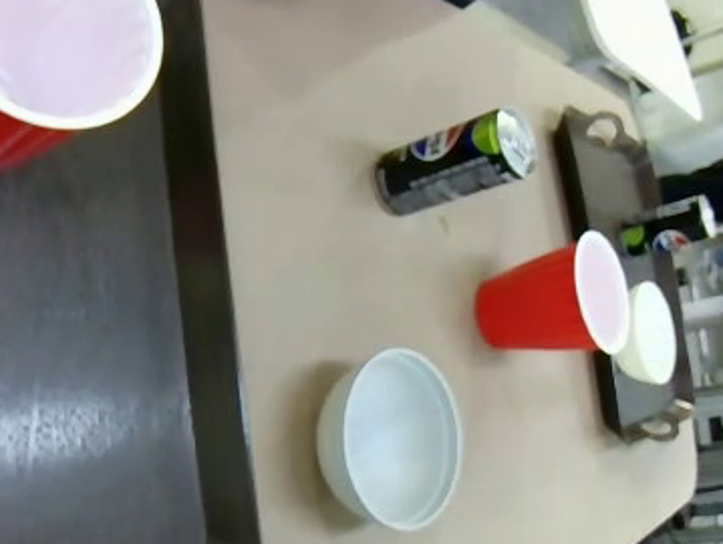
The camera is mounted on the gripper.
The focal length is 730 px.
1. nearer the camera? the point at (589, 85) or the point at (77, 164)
point at (77, 164)
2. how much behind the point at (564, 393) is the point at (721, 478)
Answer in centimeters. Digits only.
159.8
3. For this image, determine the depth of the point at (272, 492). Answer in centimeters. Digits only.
41.3
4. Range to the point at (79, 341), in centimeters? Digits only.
34.3
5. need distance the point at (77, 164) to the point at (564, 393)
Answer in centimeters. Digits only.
53.1
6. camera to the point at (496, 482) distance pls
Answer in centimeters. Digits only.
59.0
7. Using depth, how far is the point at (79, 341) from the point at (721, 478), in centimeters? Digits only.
252.6
